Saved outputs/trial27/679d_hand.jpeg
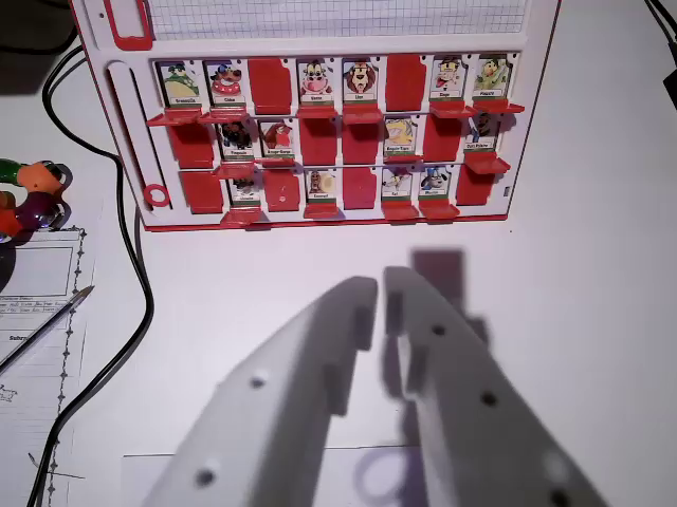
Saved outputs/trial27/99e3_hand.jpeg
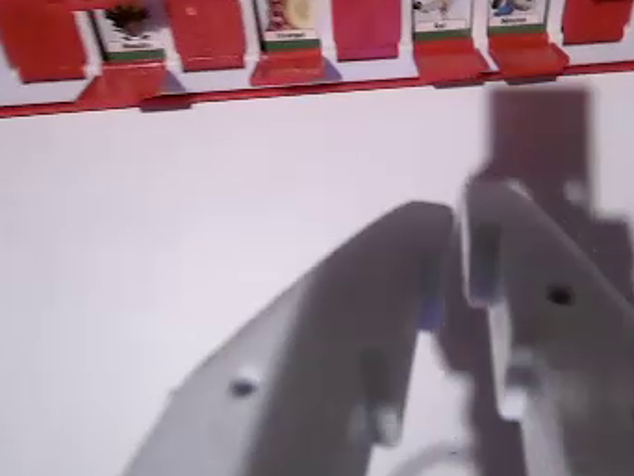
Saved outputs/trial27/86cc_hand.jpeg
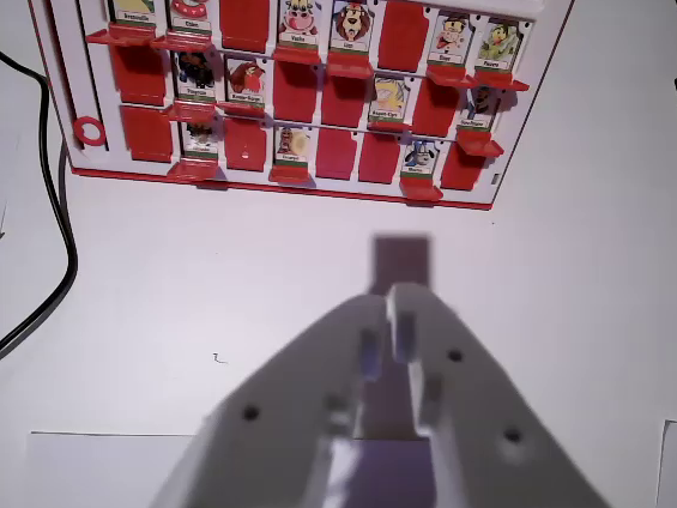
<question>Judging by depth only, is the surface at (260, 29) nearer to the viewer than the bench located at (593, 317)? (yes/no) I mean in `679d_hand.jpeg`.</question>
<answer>Yes</answer>
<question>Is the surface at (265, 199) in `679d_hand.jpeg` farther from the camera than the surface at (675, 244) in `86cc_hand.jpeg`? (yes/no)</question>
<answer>No</answer>
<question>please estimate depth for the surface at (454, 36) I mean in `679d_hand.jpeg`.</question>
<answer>243 millimetres</answer>
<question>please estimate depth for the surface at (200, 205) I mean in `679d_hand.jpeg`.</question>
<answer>300 millimetres</answer>
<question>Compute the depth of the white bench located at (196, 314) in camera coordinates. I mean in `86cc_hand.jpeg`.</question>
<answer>295 millimetres</answer>
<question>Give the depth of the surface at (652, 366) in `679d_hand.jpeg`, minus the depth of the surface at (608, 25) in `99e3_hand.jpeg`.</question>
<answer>49 millimetres</answer>
